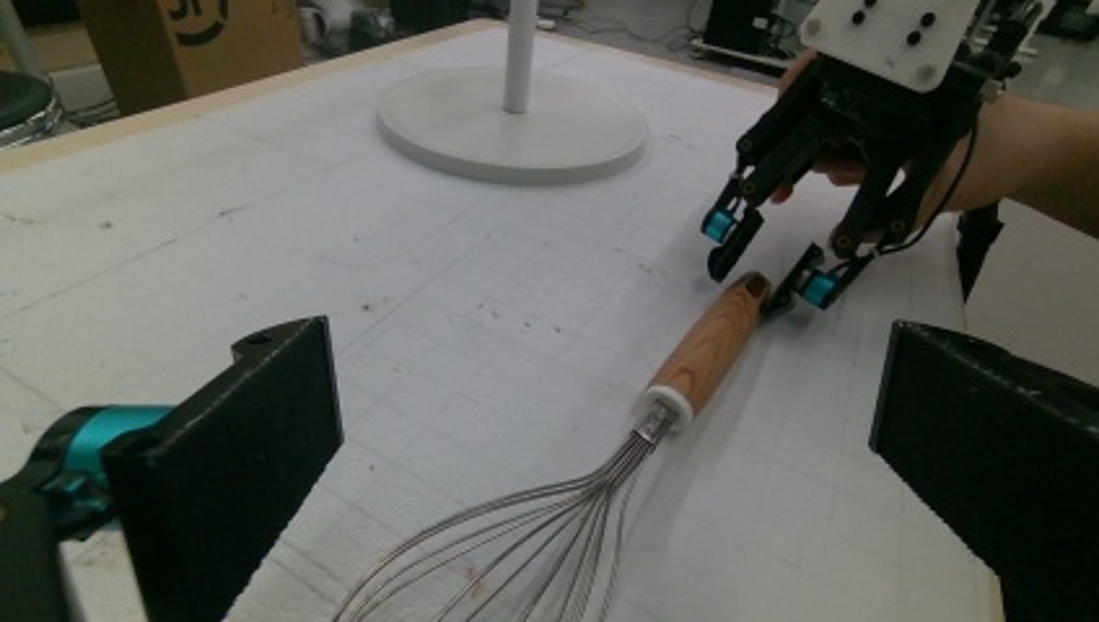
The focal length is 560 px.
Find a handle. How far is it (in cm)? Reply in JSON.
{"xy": [706, 348], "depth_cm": 23.7}
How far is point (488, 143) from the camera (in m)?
0.388
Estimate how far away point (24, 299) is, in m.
0.243
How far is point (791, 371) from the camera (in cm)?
25.9
